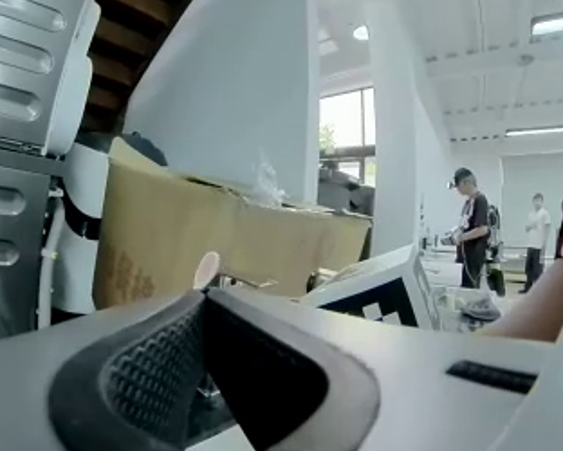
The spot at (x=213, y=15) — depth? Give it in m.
around 1.298 m

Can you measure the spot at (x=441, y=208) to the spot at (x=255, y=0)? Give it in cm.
around 585.5 cm

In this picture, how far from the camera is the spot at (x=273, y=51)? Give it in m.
around 1.059 m

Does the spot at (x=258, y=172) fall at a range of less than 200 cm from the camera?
yes

